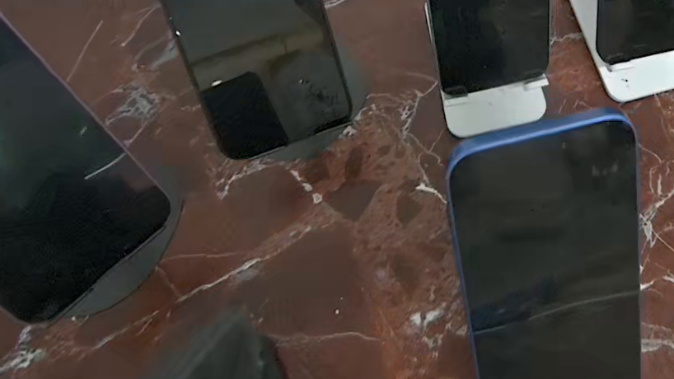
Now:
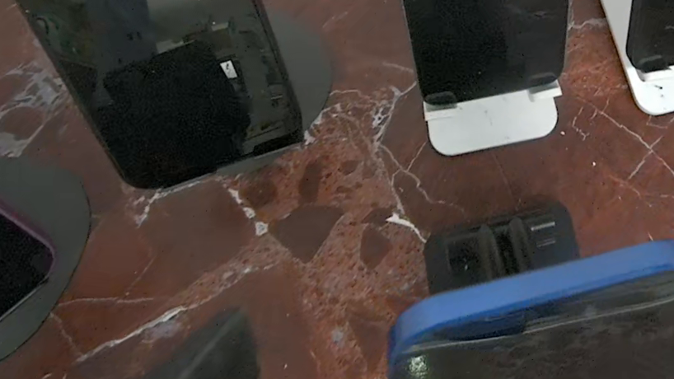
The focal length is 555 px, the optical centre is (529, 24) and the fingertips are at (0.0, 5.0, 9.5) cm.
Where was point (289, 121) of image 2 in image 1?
[343, 106]
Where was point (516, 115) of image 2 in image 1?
[513, 104]
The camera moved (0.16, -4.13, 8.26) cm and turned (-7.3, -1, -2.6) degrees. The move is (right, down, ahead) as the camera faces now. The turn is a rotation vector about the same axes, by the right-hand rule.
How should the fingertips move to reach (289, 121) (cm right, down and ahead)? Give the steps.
In image 1: (343, 106)
Lens distortion: small
With the camera's turn undone = (343, 106) rotated by (7.3, 1, 2.6) degrees = (354, 26)
Disparity in y = 26 - 121 = -95 px
Pixels from centre = 26 - 24 = 2 px
Depth = (focal length × move down - pixels from centre × move ahead) / disparity = (555 × (-4.13) - 2 × 8.26) / (-95) = (-2292.15 - 16.52) / (-95) = -2308.67 / (-95) = 24.3 cm
Right of the camera ≈ -10.5 cm
Down from the camera ≈ 4.0 cm
Offset = (right, down, depth) - fingertips = (-10.5, 4.0, 24.3) - (0.0, 5.0, 9.5) = (-10.5, -1.0, 14.8) cm
Would closing now pinch that exact spot? no
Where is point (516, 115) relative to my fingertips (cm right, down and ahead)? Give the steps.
In image 1: (513, 104)
Lens distortion: small
With the camera's turn undone = (513, 104) rotated by (7.3, 1, 2.6) degrees = (521, 32)
Disparity in y = 32 - 115 = -83 px
Pixels from centre = 32 - 24 = 8 px
Depth = (focal length × move down - pixels from centre × move ahead) / disparity = (555 × (-4.13) - 8 × 8.26) / (-83) = (-2292.15 - 66.08) / (-83) = -2358.23 / (-83) = 28.4 cm
Right of the camera ≈ -0.7 cm
Down from the camera ≈ 4.4 cm
Offset = (right, down, depth) - fingertips = (-0.7, 4.4, 28.4) - (0.0, 5.0, 9.5) = (-0.7, -0.6, 18.9) cm
Would closing now pinch that exact spot? no
